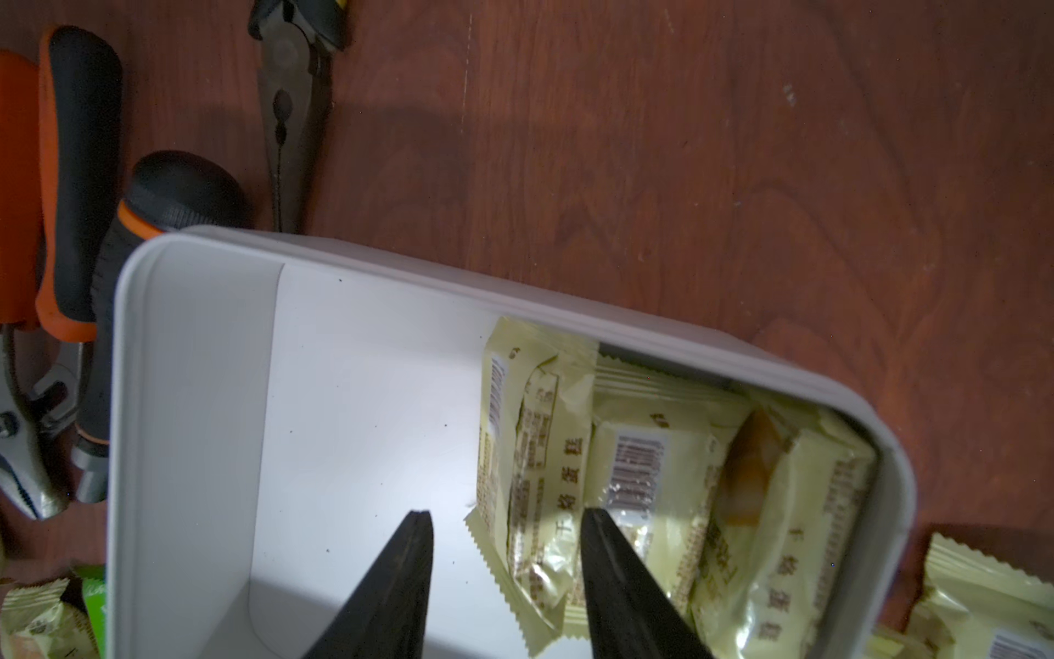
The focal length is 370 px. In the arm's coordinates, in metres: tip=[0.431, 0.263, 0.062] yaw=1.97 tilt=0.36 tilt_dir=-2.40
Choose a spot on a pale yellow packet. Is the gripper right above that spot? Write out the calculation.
Pale yellow packet: pixel (796, 476)
Where the gripper would land: (519, 515)
Offset right in the image ≈ 0.064 m
Offset up in the image ≈ 0.020 m
Image right, in the arm's axes = (cos(yaw), sin(yaw)) = (cos(1.97), sin(1.97)) = (-0.389, 0.921)
Image up, in the arm's axes = (-sin(yaw), cos(yaw)) = (-0.921, -0.389)
Move = offset right × image right + offset up × image up = 0.064 × (-0.389, 0.921) + 0.020 × (-0.921, -0.389) = (-0.043, 0.051) m
Target = tip + move = (0.431, 0.263) + (-0.043, 0.051) = (0.388, 0.314) m
Distance to move = √((-0.043)² + 0.051²) = 0.067 m
Lined up (within 0.02 m)? 0.067 ≥ 0.02, so no
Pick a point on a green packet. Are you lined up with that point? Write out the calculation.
Green packet: pixel (667, 422)
Where the gripper would land: (519, 515)
Offset right in the image ≈ 0.040 m
Offset up in the image ≈ 0.025 m
Image right, in the arm's axes = (cos(yaw), sin(yaw)) = (cos(1.97), sin(1.97)) = (-0.389, 0.921)
Image up, in the arm's axes = (-sin(yaw), cos(yaw)) = (-0.921, -0.389)
Move = offset right × image right + offset up × image up = 0.040 × (-0.389, 0.921) + 0.025 × (-0.921, -0.389) = (-0.039, 0.027) m
Target = tip + move = (0.431, 0.263) + (-0.039, 0.027) = (0.392, 0.290) m
Distance to move = √((-0.039)² + 0.027²) = 0.047 m
Lined up (within 0.02 m)? 0.047 ≥ 0.02, so no
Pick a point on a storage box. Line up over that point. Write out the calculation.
Storage box: pixel (298, 353)
Where the gripper would land: (519, 515)
Offset right in the image ≈ -0.096 m
Offset up in the image ≈ 0.033 m
Image right, in the arm's axes = (cos(yaw), sin(yaw)) = (cos(1.97), sin(1.97)) = (-0.389, 0.921)
Image up, in the arm's axes = (-sin(yaw), cos(yaw)) = (-0.921, -0.389)
Move = offset right × image right + offset up × image up = -0.096 × (-0.389, 0.921) + 0.033 × (-0.921, -0.389) = (0.007, -0.101) m
Target = tip + move = (0.431, 0.263) + (0.007, -0.101) = (0.438, 0.162) m
Distance to move = √(0.007² + (-0.101)²) = 0.101 m
Lined up already (within 0.02 m)? 0.101 ≥ 0.02, so no
